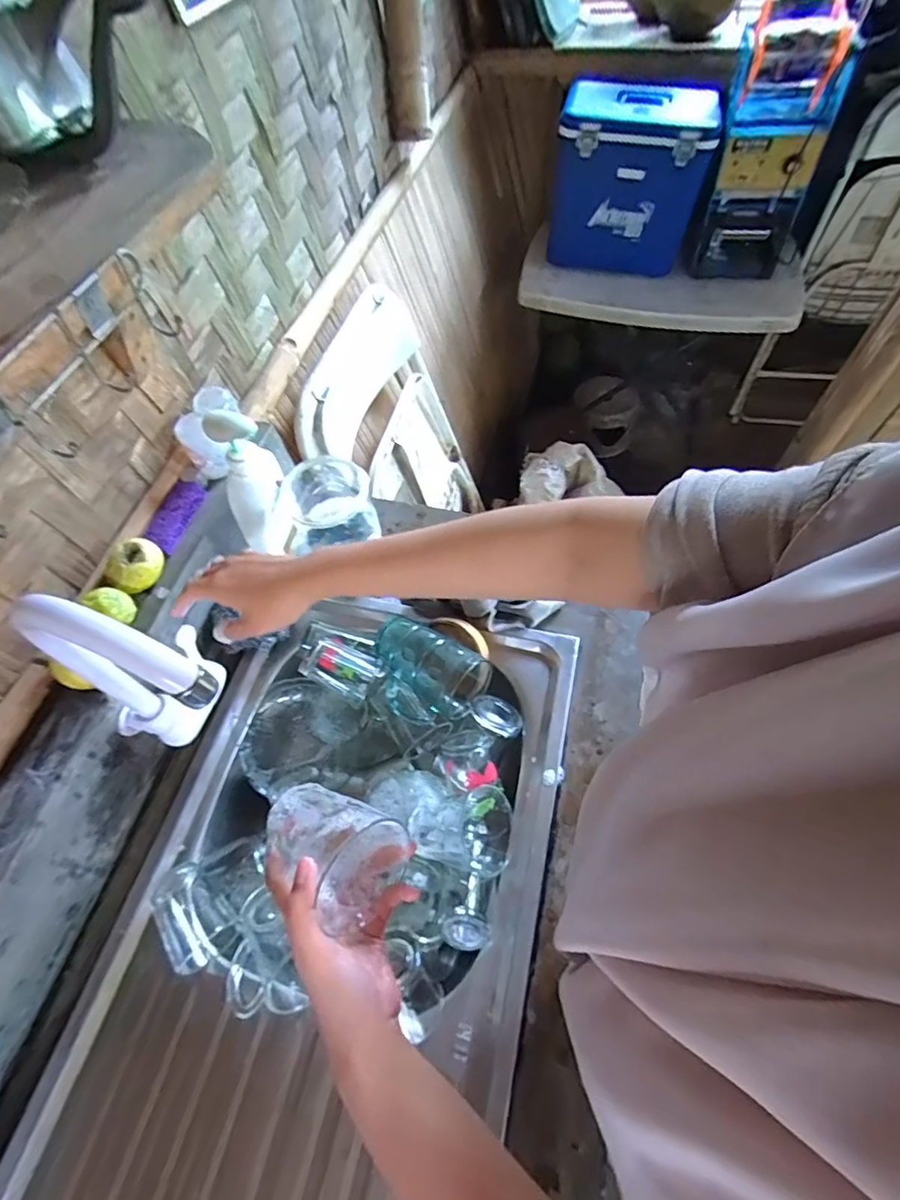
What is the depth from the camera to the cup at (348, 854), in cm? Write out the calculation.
Edge pixels: (269, 811), (400, 882)
Actual size parallel to the image plane ≈ 10.7 cm
Size in pixels = sqrt((400 - 269)^2 + (882 - 811)^2) = 149 px
Focal length ≈ 530 px
Depth = focal length * actual size / size in pixels = 530 * 10.7 / 149 = 38.1 cm
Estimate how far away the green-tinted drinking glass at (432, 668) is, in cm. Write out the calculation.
Edge pixels: (385, 622), (472, 700)
Actual size parallel to the image plane ≈ 13.2 cm
Size in pixels = sqrt((472 - 385)^2 + (700 - 622)^2) = 117 px
Depth = focal length * actual size / size in pixels = 530 * 13.2 / 117 = 59.8 cm
